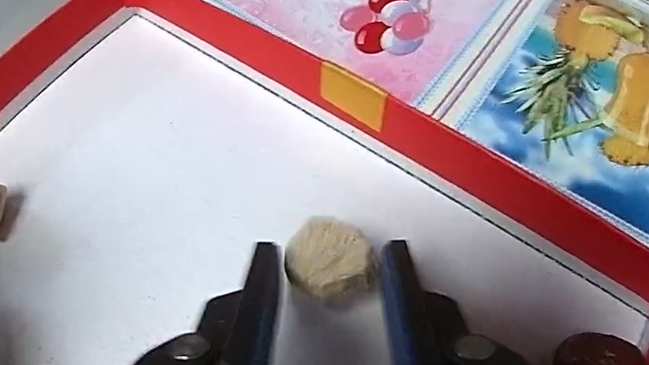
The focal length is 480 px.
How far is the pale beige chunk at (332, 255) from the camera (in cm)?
13.0
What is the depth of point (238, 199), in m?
0.153
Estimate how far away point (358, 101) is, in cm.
15.1
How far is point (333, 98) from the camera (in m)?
0.158
